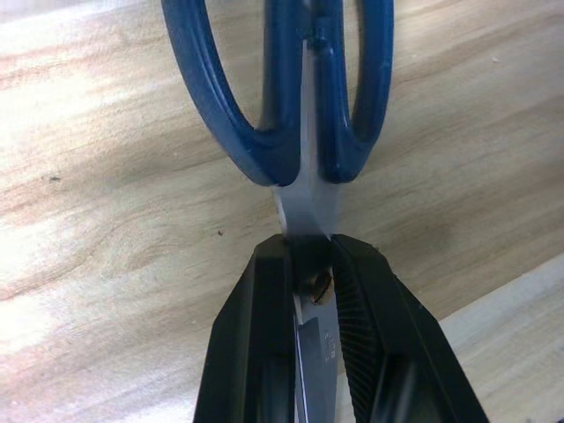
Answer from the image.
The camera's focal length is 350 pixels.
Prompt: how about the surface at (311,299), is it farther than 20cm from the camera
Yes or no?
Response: No.

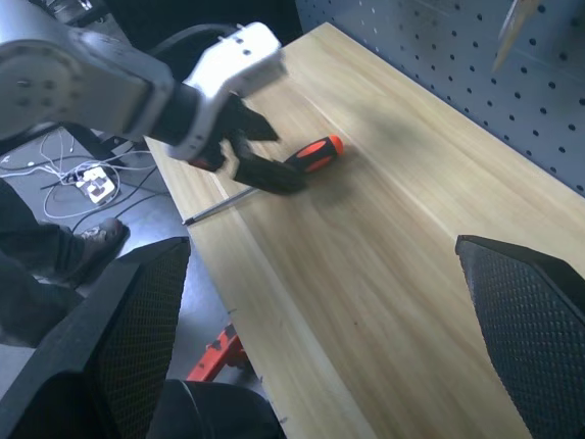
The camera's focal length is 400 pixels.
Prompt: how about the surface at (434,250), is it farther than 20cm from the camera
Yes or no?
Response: Yes.

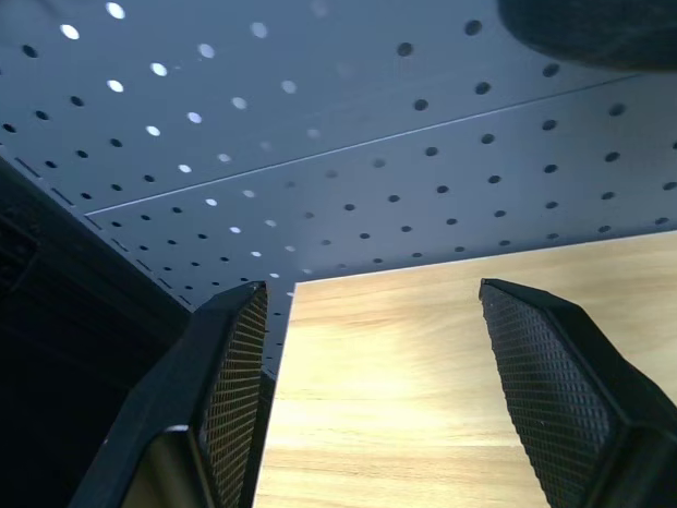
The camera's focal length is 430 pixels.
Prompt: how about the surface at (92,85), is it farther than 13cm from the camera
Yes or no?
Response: Yes.

